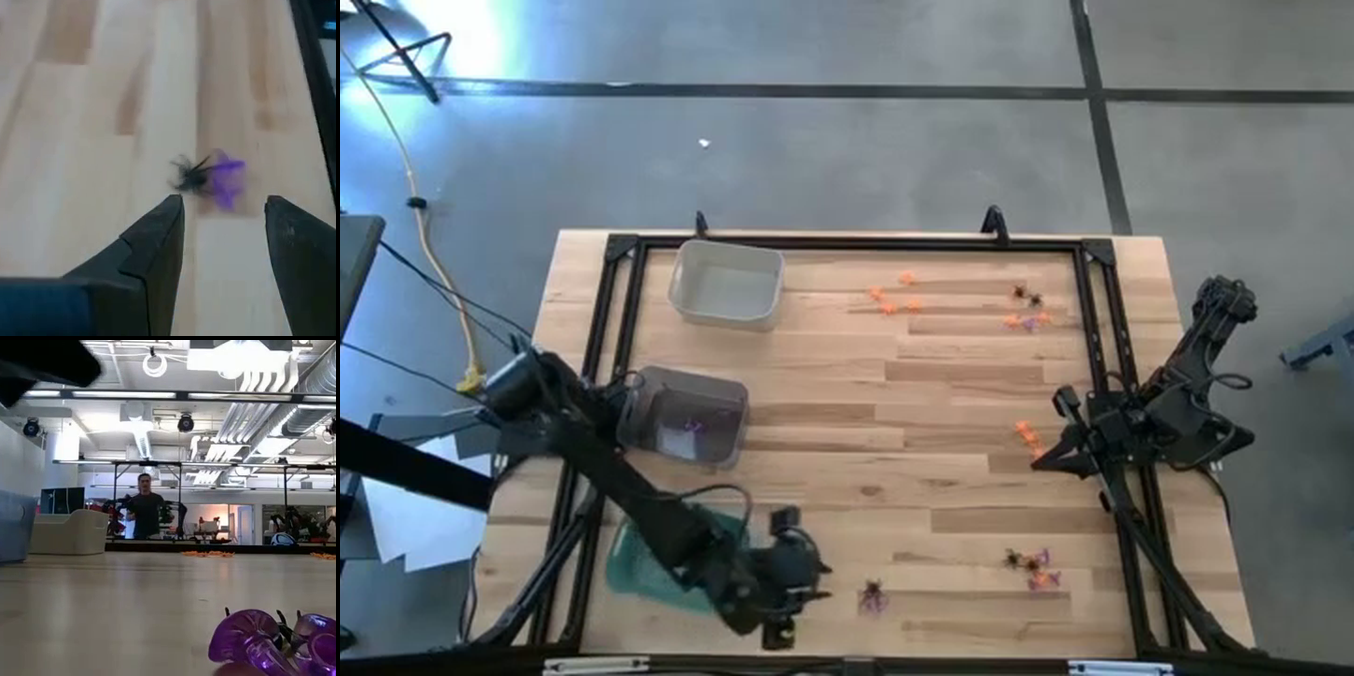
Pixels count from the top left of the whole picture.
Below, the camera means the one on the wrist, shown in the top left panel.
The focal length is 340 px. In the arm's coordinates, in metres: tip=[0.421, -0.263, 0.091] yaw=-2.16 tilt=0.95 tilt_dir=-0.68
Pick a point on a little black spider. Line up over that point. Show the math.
Little black spider: at (190, 171)
Where the gripper would land: (193, 285)
Error right in the image ≈ -0.003 m
Error up in the image ≈ 0.073 m
Image right, in the arm's axes = (cos(yaw), sin(yaw)) = (cos(-2.16), sin(-2.16)) = (-0.556, -0.831)
Image up, in the arm's axes = (-sin(yaw), cos(yaw)) = (0.831, -0.556)
Move = error right × image right + error up × image up = -0.003 × (-0.556, -0.831) + 0.073 × (0.831, -0.556) = (0.062, -0.038) m
New position = tip + move = (0.421, -0.263) + (0.062, -0.038) = (0.483, -0.301) m
Distance to move = √(0.062² + (-0.038)²) = 0.073 m
Lined up already (within 0.02 m)? 0.073 ≥ 0.02, so no
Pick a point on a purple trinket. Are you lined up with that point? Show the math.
Purple trinket: at (224, 177)
Where the gripper would land: (193, 285)
Error right in the image ≈ 0.020 m
Error up in the image ≈ 0.070 m
Image right, in the arm's axes = (cos(yaw), sin(yaw)) = (cos(-2.16), sin(-2.16)) = (-0.556, -0.831)
Image up, in the arm's axes = (-sin(yaw), cos(yaw)) = (0.831, -0.556)
Move = error right × image right + error up × image up = 0.020 × (-0.556, -0.831) + 0.070 × (0.831, -0.556) = (0.047, -0.056) m
New position = tip + move = (0.421, -0.263) + (0.047, -0.056) = (0.468, -0.319) m
Distance to move = √(0.047² + (-0.056)²) = 0.073 m
Lined up (within 0.02 m)? 0.073 ≥ 0.02, so no
